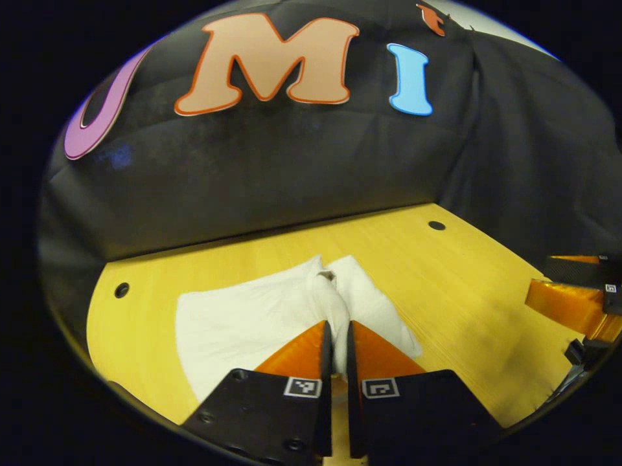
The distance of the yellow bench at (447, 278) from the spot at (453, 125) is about 48.8 cm.
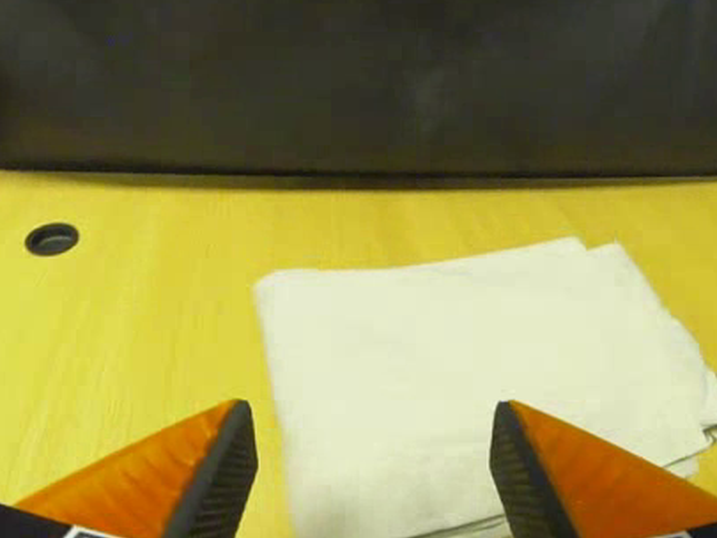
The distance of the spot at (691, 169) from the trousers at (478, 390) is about 48.1 cm.
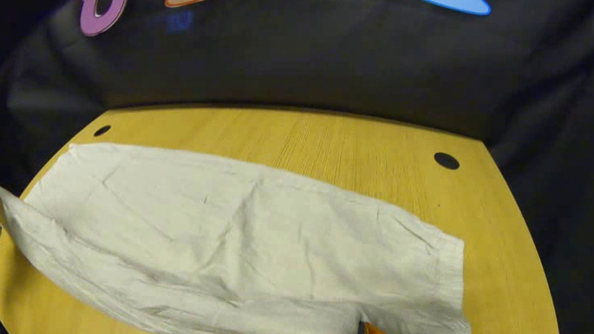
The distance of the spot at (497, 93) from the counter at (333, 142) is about 37.9 cm.
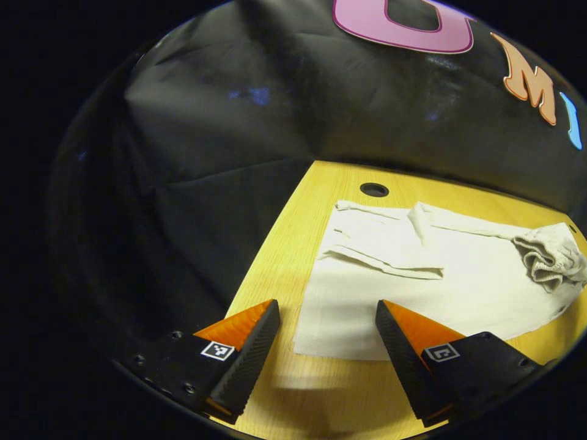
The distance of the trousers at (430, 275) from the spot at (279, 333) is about 16.5 cm.
